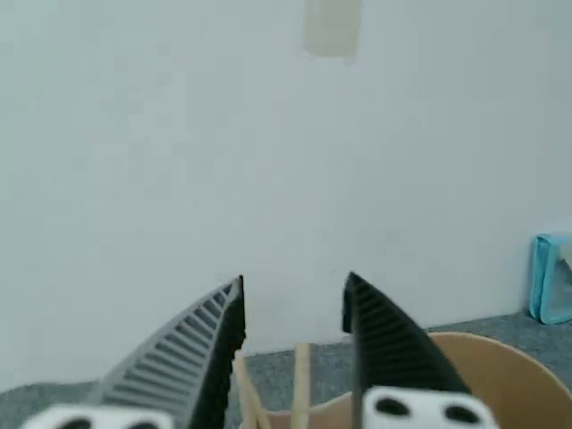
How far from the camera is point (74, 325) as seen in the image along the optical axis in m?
0.397

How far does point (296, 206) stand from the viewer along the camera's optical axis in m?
0.411

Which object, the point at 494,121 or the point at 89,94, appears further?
the point at 494,121

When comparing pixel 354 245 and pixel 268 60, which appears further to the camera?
pixel 354 245

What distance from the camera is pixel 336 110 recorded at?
384 mm

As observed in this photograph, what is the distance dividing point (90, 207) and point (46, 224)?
3.9cm

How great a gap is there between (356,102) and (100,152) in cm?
23.5

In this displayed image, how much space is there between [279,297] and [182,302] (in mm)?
103

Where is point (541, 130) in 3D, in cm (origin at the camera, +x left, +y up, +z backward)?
(-28.6, 9.8, -45.2)

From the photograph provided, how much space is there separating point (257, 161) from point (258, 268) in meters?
0.116

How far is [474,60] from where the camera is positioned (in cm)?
40.1

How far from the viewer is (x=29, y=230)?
352mm

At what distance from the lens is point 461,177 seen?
44.8 cm

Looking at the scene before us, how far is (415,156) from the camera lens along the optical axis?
424 millimetres

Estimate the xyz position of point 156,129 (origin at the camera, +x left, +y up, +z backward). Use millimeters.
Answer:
(110, 77, -348)

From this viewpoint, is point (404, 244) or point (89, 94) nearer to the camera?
point (89, 94)

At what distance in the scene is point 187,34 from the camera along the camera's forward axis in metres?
0.328

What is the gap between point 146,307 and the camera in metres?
0.410

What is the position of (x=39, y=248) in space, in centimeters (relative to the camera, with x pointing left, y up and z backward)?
(21.8, -2.7, -36.0)

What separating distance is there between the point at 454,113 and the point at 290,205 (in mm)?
194

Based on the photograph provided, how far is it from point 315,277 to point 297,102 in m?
0.191
